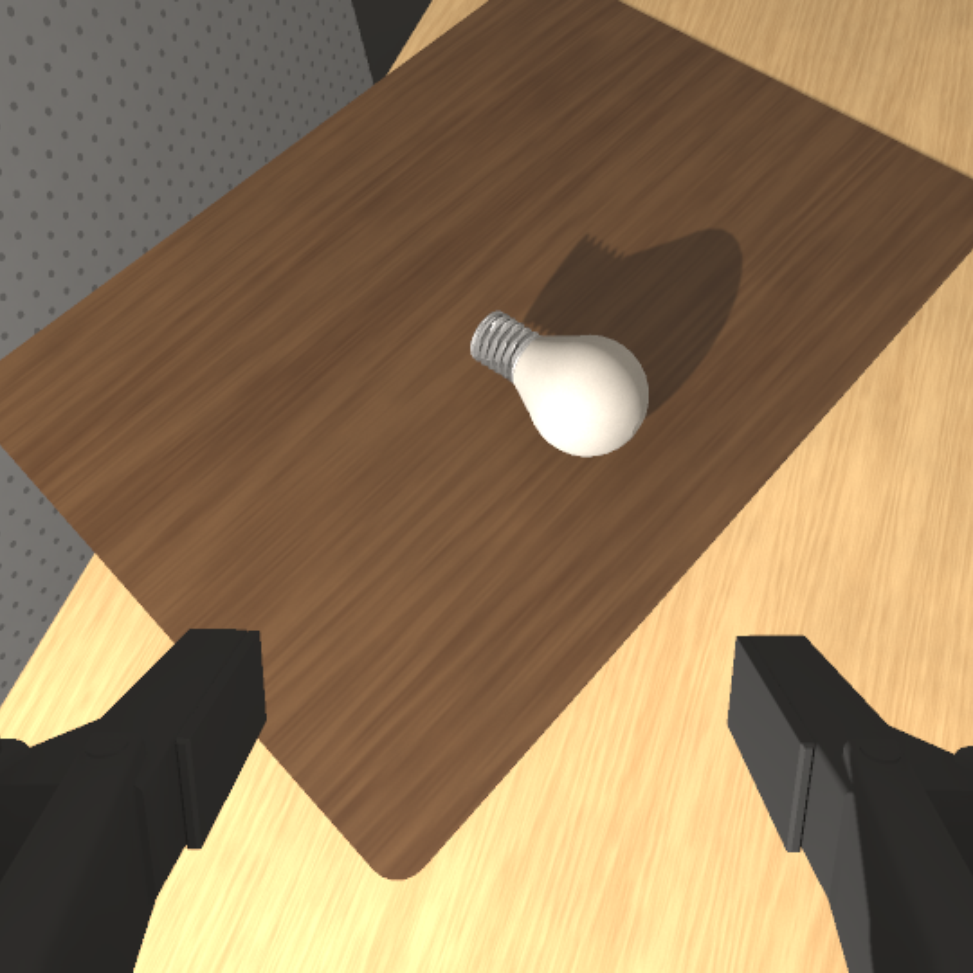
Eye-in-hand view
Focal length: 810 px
What vertical jog, in the gripper's own frame, puts the fingertips in line with the bulb? (Unit: cm) -> Shift 1.7 centimeters up to line up.
Please state the horizontal and vertical adjustment that aligns the gripper's axis with the spot at pixel (400,345). (Unit: cm) -> Move 5.2 centimeters left and 2.3 centimeters up.
What's the straight-line gap from fingertip to the spot at pixel (453,557)? (Unit: cm) -> Approximately 22.4 centimeters.
I'm aiming for the bulb: left or right from here? -> Should be right.
The distance from the gripper fingertips to the spot at pixel (231,440) is what? (Unit: cm) -> My estimate: 29.6 centimeters.
